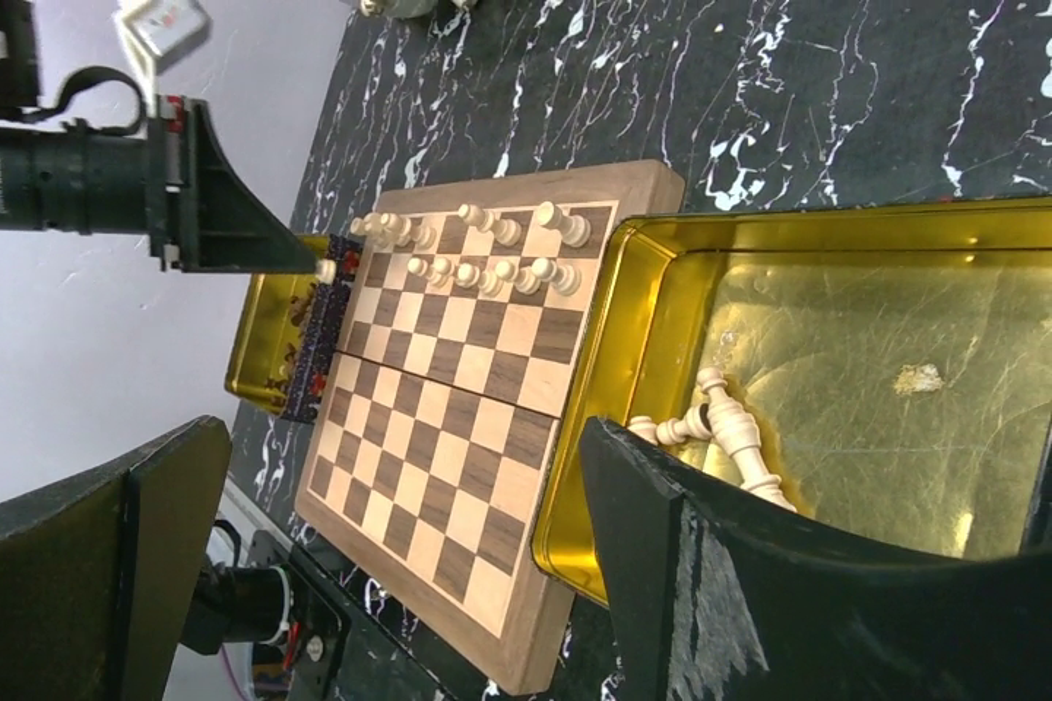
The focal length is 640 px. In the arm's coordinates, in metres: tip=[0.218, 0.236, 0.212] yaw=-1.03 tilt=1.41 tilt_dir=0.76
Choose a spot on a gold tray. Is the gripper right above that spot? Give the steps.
Gold tray: pixel (830, 303)
Spot straight below the gripper: (782, 514)
Offset right in the image ≈ 0.039 m
Offset up in the image ≈ 0.081 m
Image right, in the arm's axes = (cos(yaw), sin(yaw)) = (cos(-1.03), sin(-1.03)) = (0.515, -0.857)
Image up, in the arm's axes = (-sin(yaw), cos(yaw)) = (0.857, 0.515)
Move = offset right * image right + offset up * image up = 0.039 * (0.515, -0.857) + 0.081 * (0.857, 0.515) = (0.090, 0.008) m
Target = tip + move = (0.218, 0.236) + (0.090, 0.008) = (0.308, 0.244) m
Length of the move = sqrt(0.090^2 + 0.008^2) = 0.090 m
Lined up (within 0.02 m)? 0.090 >= 0.02, so no
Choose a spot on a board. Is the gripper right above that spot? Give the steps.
Board: pixel (452, 373)
Spot straight below the gripper: (782, 514)
Offset right in the image ≈ -0.176 m
Offset up in the image ≈ 0.116 m
Image right, in the arm's axes = (cos(yaw), sin(yaw)) = (cos(-1.03), sin(-1.03)) = (0.515, -0.857)
Image up, in the arm's axes = (-sin(yaw), cos(yaw)) = (0.857, 0.515)
Move = offset right * image right + offset up * image up = -0.176 * (0.515, -0.857) + 0.116 * (0.857, 0.515) = (0.009, 0.211) m
Target = tip + move = (0.218, 0.236) + (0.009, 0.211) = (0.227, 0.447) m
Length of the move = sqrt(0.009^2 + 0.211^2) = 0.211 m
Lined up (within 0.02 m)? 0.211 >= 0.02, so no
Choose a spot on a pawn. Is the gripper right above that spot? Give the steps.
Pawn: pixel (554, 273)
Spot straight below the gripper: (782, 514)
Offset right in the image ≈ -0.070 m
Offset up in the image ≈ 0.133 m
Image right, in the arm's axes = (cos(yaw), sin(yaw)) = (cos(-1.03), sin(-1.03)) = (0.515, -0.857)
Image up, in the arm's axes = (-sin(yaw), cos(yaw)) = (0.857, 0.515)
Move = offset right * image right + offset up * image up = -0.070 * (0.515, -0.857) + 0.133 * (0.857, 0.515) = (0.078, 0.128) m
Target = tip + move = (0.218, 0.236) + (0.078, 0.128) = (0.296, 0.364) m
Length of the move = sqrt(0.078^2 + 0.128^2) = 0.150 m
Lined up (within 0.02 m)? 0.150 >= 0.02, so no
